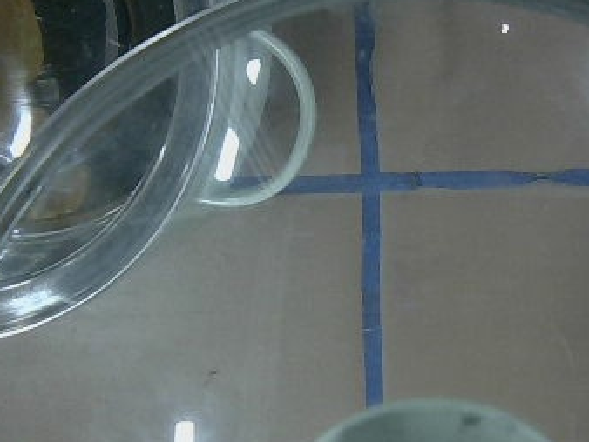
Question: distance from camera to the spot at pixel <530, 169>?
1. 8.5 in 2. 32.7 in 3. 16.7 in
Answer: 3.

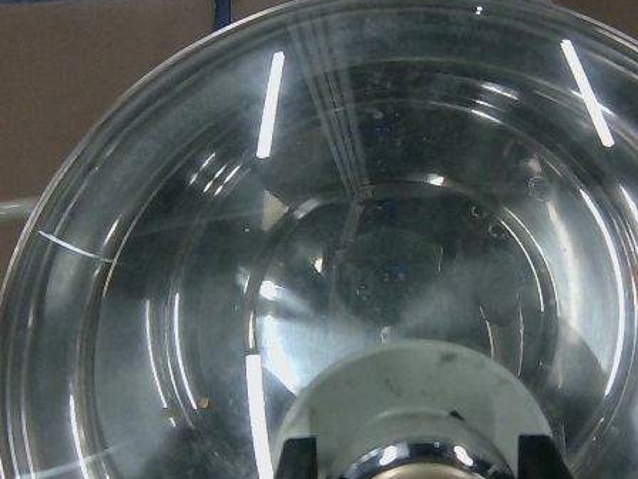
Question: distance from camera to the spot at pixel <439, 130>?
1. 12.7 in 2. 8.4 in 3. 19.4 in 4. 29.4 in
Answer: 2.

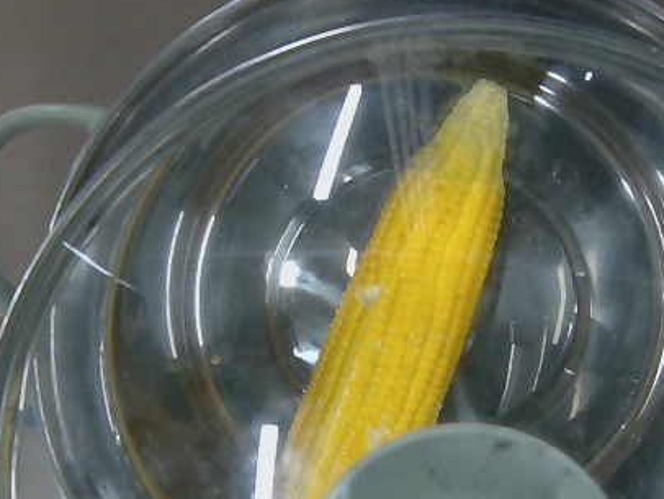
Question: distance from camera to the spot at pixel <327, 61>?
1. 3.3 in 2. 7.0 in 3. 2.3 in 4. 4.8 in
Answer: 2.

